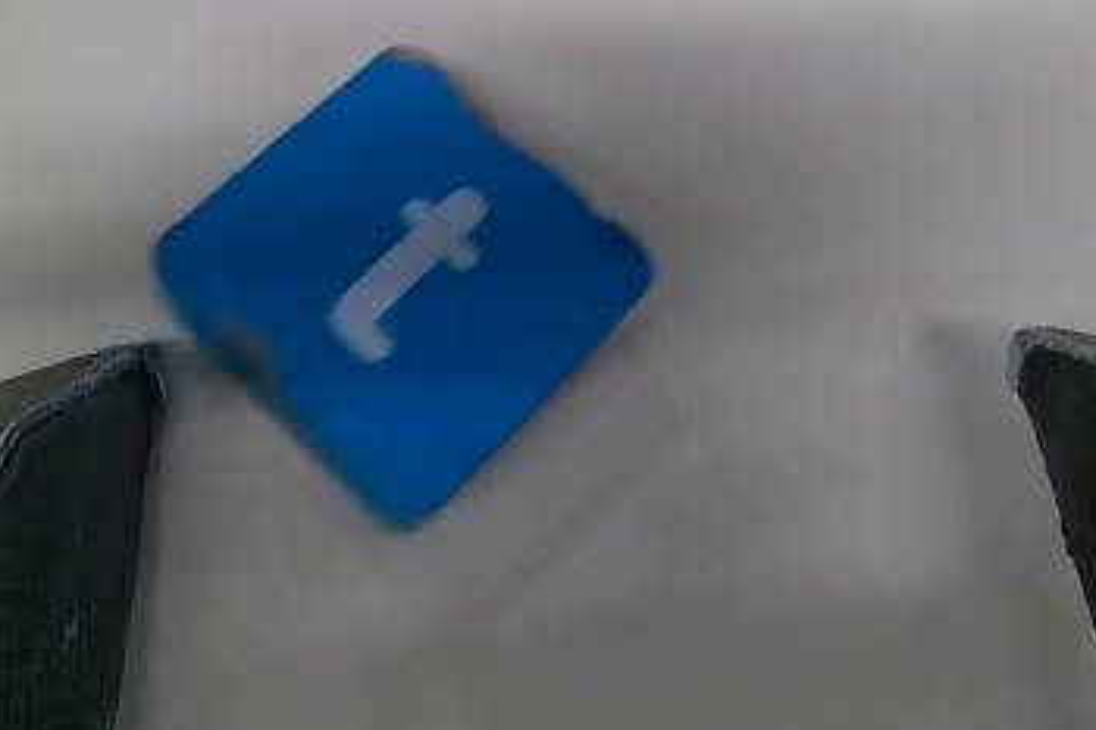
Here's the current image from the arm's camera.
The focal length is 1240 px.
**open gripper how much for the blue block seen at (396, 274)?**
1.2 inches

